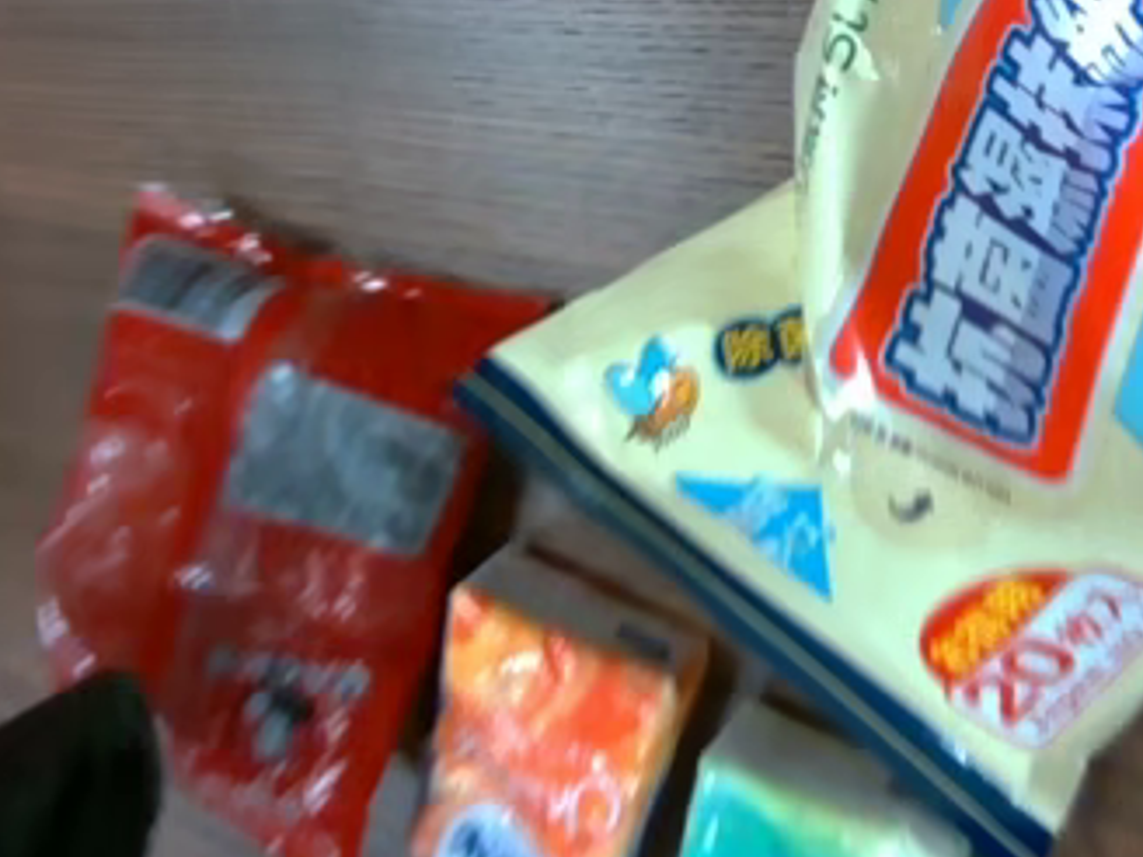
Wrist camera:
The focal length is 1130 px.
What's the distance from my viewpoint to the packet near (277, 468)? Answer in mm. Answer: ~235 millimeters.
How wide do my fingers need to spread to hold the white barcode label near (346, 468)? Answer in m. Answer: ~0.030 meters.
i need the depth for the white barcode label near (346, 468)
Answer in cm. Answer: ~23.7 centimeters.
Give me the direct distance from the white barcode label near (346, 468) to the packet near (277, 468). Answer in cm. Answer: ~1.4 centimeters.
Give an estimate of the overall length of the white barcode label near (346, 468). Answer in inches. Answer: ~1.7 inches.
